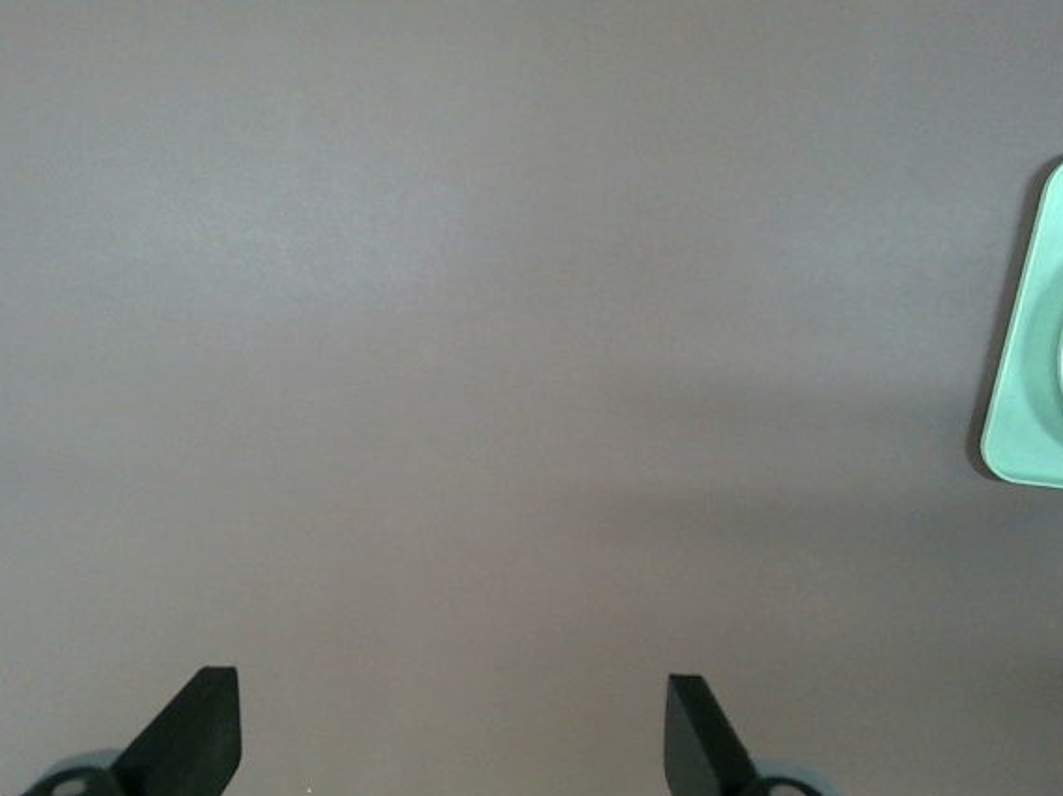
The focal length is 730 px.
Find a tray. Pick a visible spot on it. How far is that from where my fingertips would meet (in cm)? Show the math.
Where the fingertips would meet: at (453, 715), depth ≈ 16.4 cm
Tray: at (1022, 359), depth ≈ 58.1 cm
Ahead = object depth - fingertip depth = 58.1 - 16.4 = 41.7 cm
Right of the fingertips ≈ 43.5 cm
Down from the fingertips ≈ -12.9 cm
Distance = √(ahead² + right² + down²) = √(41.7² + 43.5² + (-12.9)²) = 61.6 cm
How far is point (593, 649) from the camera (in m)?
0.65
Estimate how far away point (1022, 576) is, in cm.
62.2
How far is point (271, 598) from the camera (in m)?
0.65
